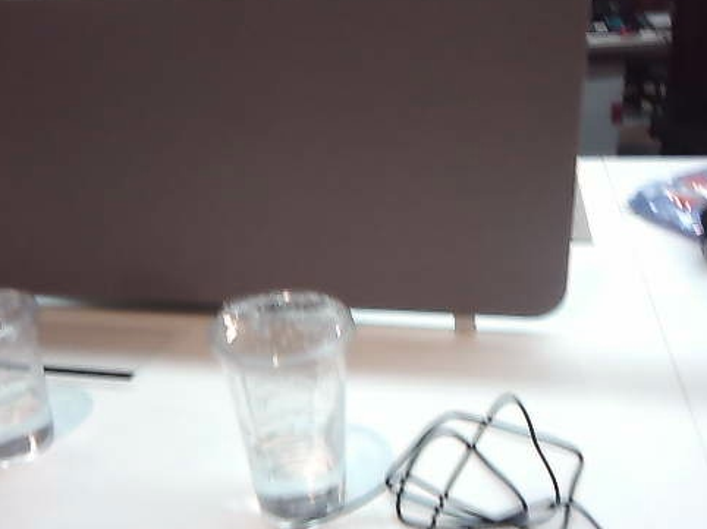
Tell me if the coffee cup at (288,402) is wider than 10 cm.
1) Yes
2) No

2

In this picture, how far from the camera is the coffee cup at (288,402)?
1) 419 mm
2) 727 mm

1

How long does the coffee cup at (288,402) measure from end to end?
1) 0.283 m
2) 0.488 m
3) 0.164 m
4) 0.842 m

3

